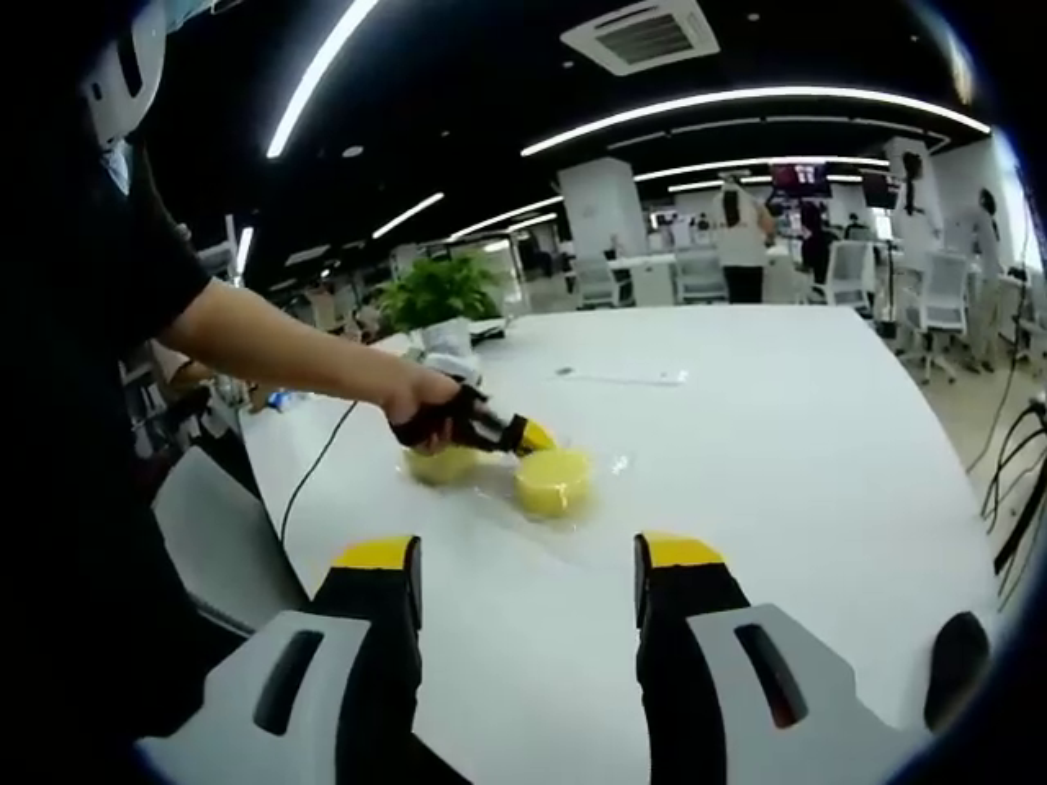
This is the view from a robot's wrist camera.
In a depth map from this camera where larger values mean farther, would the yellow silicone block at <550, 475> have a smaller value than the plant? yes
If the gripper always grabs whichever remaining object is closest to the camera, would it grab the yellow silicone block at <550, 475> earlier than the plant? yes
